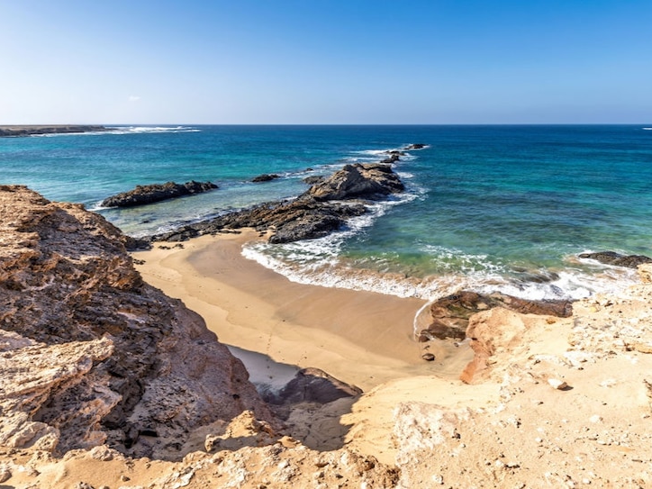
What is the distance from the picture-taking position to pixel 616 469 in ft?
13.8

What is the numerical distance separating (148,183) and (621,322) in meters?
43.0

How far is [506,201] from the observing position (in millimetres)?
29444

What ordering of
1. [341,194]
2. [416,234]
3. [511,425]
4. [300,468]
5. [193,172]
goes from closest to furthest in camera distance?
[300,468], [511,425], [416,234], [341,194], [193,172]

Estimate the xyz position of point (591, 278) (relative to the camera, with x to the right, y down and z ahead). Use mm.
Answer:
(11009, 1417, 14856)

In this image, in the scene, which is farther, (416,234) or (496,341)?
(416,234)

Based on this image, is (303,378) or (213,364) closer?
(213,364)

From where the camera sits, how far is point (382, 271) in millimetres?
16996

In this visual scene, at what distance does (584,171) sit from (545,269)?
3559cm

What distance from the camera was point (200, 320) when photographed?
1009cm

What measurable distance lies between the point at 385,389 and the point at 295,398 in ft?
6.87

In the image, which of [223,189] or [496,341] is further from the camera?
[223,189]

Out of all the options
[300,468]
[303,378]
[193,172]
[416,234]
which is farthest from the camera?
[193,172]

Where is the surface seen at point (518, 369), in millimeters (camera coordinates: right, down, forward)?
(3499, 2269, 6614)

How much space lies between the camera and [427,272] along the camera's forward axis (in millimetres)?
16499

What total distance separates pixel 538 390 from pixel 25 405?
22.8 feet

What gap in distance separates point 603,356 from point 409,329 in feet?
20.5

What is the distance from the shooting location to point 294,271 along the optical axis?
1773 cm

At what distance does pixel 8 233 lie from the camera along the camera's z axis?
7222 mm

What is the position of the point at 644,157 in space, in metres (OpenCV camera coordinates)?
(49.20, -13.50, 54.65)

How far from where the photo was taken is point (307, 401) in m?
8.62

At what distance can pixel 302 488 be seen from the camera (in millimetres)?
4012

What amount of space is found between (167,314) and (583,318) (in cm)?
921
